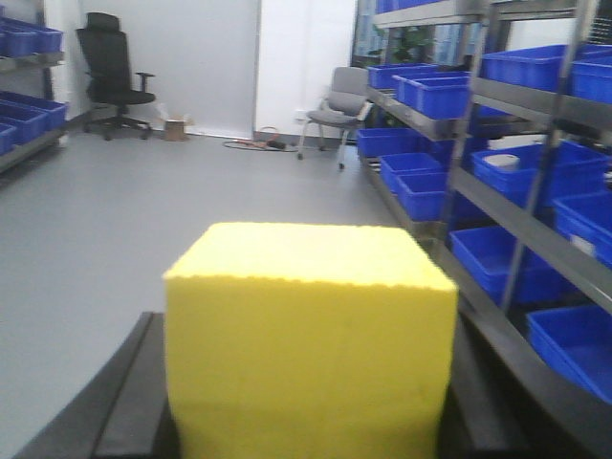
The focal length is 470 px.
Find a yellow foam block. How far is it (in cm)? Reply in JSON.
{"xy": [311, 345], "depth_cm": 7.6}
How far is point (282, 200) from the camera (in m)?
3.187
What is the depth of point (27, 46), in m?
3.024
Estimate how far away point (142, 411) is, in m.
0.077
